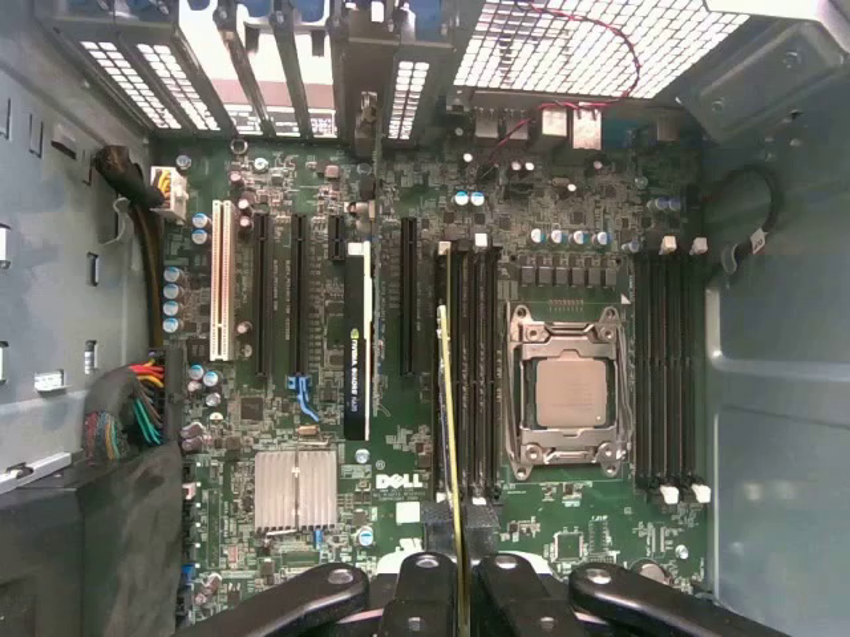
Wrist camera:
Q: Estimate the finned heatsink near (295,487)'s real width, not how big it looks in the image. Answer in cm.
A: Just about 4.4 cm.
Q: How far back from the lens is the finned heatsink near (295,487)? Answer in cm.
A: The depth is 28.7 cm.
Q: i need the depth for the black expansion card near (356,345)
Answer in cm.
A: It's 23.3 cm away.
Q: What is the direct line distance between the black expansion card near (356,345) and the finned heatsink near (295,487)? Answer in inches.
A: roughly 4.1 in
